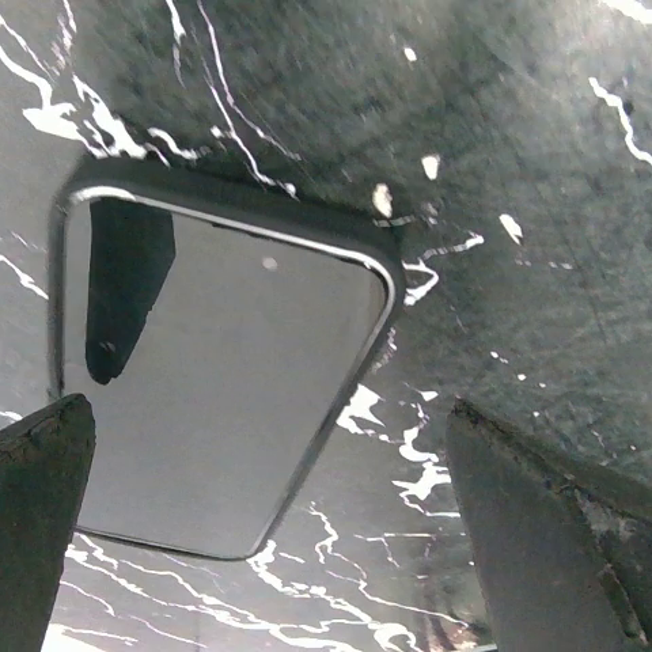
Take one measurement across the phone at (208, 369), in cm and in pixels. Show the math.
Actual size ≈ 7.5 cm
Endpoints: (49, 329), (343, 404)
Size in the image = √((343 − 49)² + (404 − 329)²) = 303 px
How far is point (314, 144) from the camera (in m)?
0.11
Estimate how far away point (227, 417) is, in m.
0.16
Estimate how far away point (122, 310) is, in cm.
13.2
